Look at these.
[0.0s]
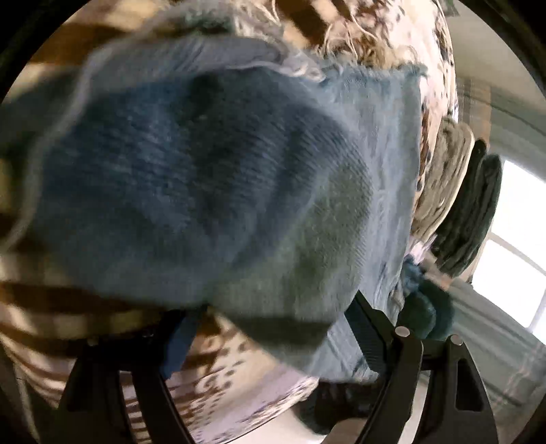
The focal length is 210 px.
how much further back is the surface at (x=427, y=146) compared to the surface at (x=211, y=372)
about 0.147 m
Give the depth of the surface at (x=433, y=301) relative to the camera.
about 0.648 m
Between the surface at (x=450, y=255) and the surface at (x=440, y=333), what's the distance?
about 0.522 m
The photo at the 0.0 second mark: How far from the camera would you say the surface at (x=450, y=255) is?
about 0.348 m
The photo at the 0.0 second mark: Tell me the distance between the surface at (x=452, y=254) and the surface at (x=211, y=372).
about 0.503 m
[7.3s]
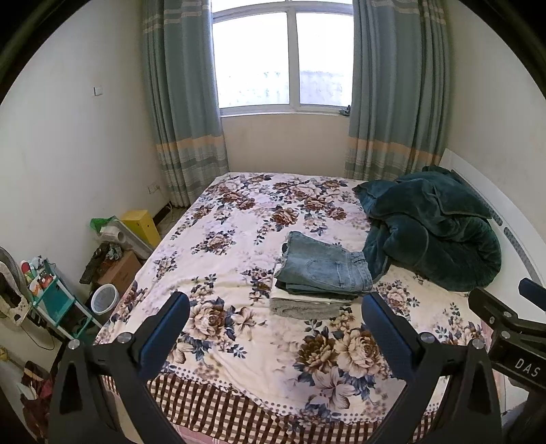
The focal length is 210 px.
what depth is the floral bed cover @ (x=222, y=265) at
about 0.963 m
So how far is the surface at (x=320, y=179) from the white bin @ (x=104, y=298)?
about 1.918 m
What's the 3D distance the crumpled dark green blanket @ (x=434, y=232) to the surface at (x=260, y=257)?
about 0.862 m
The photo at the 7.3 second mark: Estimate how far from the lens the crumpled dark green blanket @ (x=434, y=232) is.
about 0.784 m
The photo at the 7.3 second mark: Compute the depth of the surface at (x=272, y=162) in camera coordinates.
about 1.884 m
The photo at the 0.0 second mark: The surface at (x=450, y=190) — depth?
about 0.341 m
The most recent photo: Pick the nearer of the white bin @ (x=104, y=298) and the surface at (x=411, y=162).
the white bin @ (x=104, y=298)
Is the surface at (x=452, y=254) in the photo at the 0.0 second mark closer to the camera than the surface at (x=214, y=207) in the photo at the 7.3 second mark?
yes
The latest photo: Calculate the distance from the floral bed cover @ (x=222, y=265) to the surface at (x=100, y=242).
about 1.224 m
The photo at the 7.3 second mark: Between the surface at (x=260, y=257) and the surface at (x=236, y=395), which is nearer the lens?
the surface at (x=236, y=395)
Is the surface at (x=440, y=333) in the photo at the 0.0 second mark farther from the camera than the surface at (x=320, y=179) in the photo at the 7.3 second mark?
no
